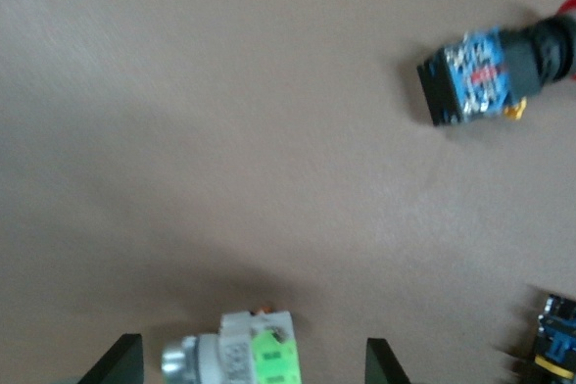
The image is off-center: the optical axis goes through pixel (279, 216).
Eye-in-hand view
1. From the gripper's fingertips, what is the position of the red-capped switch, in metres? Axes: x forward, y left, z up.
(-0.008, -0.101, 0.127)
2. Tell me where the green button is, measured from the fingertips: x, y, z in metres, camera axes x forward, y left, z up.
(0.001, 0.004, -0.005)
